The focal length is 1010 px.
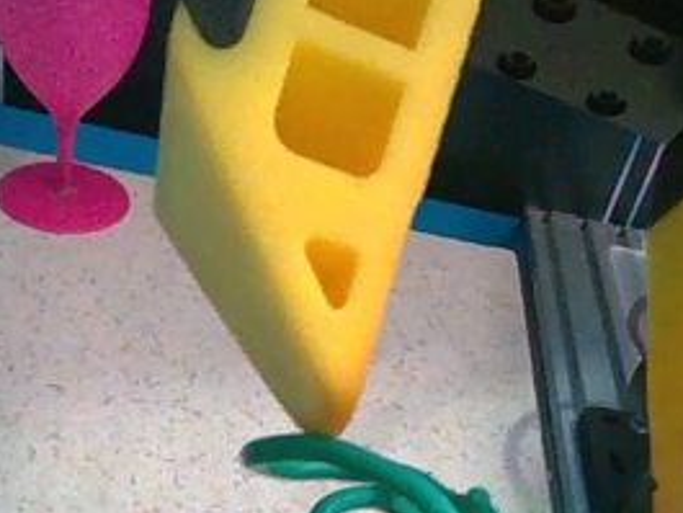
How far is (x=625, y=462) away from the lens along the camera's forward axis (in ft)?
1.702

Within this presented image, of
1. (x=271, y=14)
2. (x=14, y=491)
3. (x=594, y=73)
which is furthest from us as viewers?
(x=14, y=491)

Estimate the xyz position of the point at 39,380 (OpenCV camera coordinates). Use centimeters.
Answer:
(-14.4, 6.1, 50.7)

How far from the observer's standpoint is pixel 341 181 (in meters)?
0.092

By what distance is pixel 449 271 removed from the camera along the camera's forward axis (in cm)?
64.9

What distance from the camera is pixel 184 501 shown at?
46.0 cm

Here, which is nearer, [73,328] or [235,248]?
[235,248]

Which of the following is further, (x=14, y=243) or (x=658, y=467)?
(x=14, y=243)

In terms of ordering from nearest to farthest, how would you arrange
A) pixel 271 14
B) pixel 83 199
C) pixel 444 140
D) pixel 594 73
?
pixel 271 14 → pixel 594 73 → pixel 83 199 → pixel 444 140

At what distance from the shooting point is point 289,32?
9.2 cm

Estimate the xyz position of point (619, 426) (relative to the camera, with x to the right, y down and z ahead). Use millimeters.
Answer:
(156, 95, 544)

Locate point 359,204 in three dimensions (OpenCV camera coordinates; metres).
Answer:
(0.002, -0.005, 0.092)

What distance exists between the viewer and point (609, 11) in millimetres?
141

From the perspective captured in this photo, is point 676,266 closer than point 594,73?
Yes

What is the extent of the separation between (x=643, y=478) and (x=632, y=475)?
0.097 ft

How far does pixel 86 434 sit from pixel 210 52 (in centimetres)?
41.9

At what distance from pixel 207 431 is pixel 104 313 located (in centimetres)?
9.9

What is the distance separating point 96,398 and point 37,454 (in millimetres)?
44

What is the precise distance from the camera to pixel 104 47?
553 millimetres

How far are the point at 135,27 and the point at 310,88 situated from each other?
0.485 metres

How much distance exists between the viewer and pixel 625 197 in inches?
28.54

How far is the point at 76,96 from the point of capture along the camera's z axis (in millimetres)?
577

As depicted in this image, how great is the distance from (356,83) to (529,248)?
0.613 m
